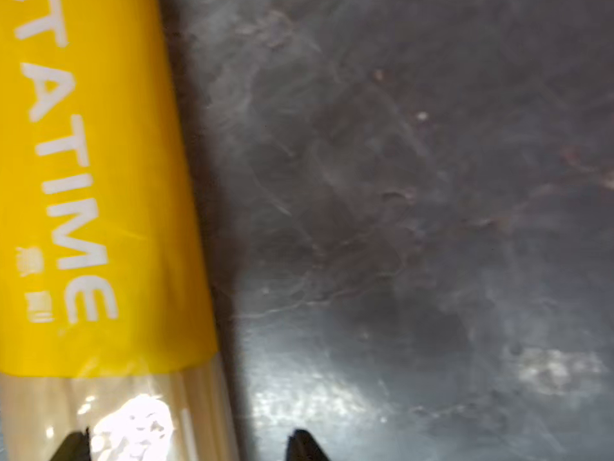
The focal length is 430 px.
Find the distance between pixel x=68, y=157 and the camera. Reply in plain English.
From where the picture was taken, pixel x=68, y=157 is about 10.3 cm away.
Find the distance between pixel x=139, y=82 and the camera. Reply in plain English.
From where the picture was taken, pixel x=139, y=82 is about 10.5 cm away.
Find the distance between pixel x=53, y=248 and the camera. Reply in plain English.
From where the picture was taken, pixel x=53, y=248 is about 10.7 cm away.
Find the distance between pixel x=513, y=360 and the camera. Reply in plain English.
From where the picture was taken, pixel x=513, y=360 is about 12.6 cm away.
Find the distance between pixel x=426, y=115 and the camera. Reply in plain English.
From where the picture was taken, pixel x=426, y=115 is about 11.8 cm away.
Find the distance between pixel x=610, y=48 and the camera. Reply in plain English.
From where the picture was taken, pixel x=610, y=48 is about 11.2 cm away.
